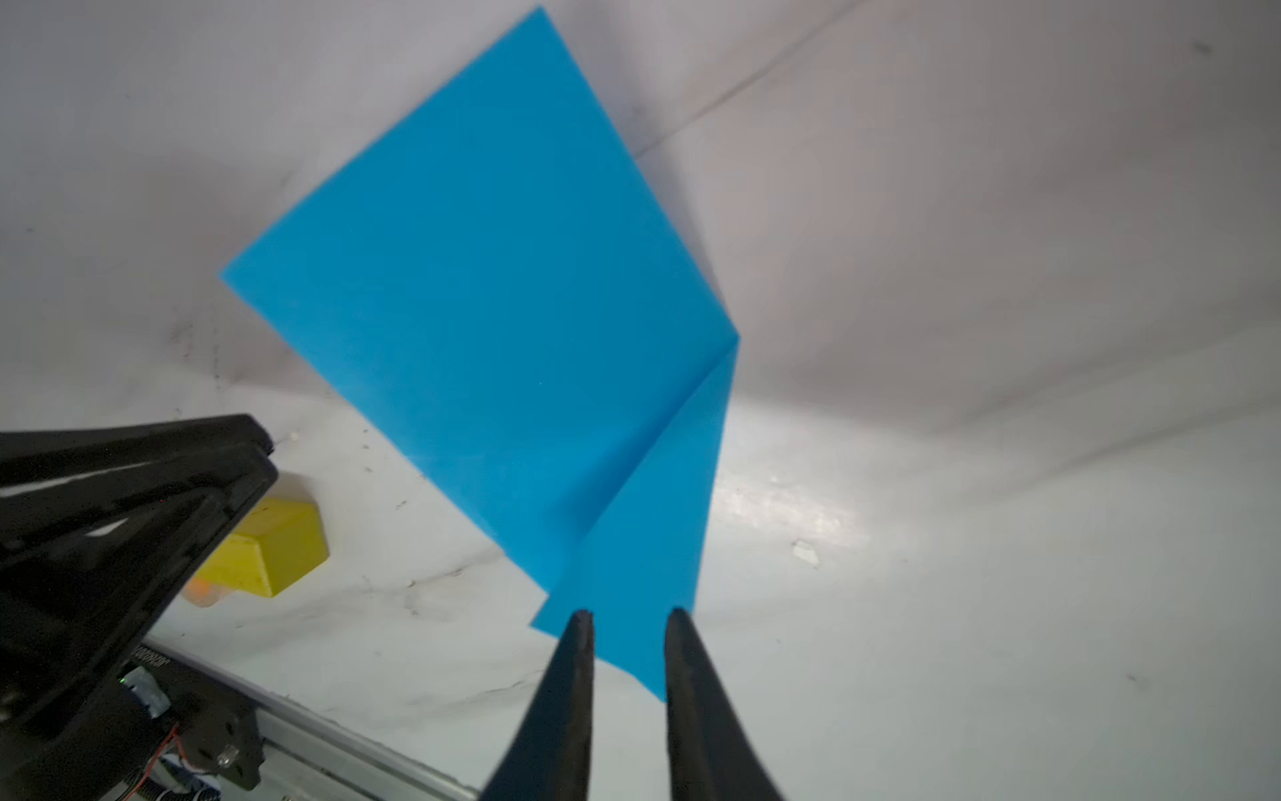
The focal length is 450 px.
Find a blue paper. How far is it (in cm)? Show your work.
Location: (498, 312)
Edge pixels: (379, 140), (709, 509)
Apparent size = √((709 - 379)² + (509 - 140)²) = 495 px
True size ≈ 13.6 cm
Depth = focal length × true size / apparent size = 450 × 13.6 / 495 = 12.4 cm
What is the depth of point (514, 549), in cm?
14.1
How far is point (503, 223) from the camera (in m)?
0.116
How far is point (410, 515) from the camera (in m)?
0.201
